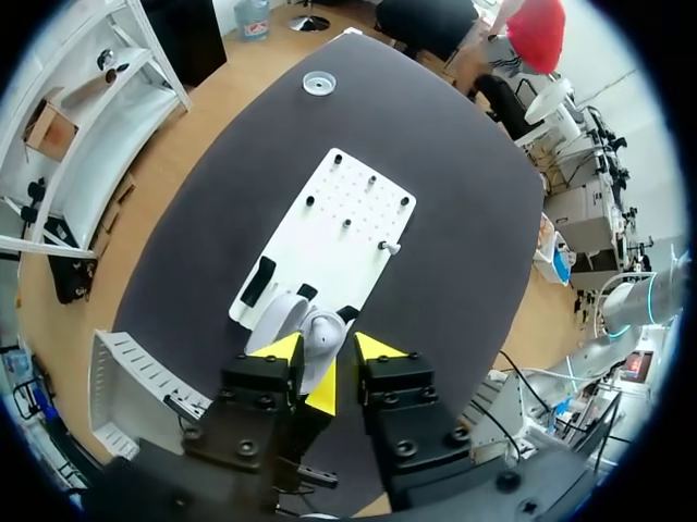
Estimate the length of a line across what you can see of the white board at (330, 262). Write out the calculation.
Actual size ≈ 15.7 cm
Opposite edges: (277, 227), (371, 289)
Size in the image = √((371 - 277)² + (289 - 227)²) = 113 px
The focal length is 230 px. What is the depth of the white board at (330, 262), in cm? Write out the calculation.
Depth = focal length × actual size / size in the image = 230 × 15.7 / 113 = 32.0 cm
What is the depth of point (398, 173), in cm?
34.9
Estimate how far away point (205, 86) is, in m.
1.03
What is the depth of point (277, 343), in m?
0.10
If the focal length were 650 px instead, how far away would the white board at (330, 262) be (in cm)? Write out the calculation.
Depth = focal length × actual size / size in the image = 650 × 15.7 / 113 = 90.3 cm
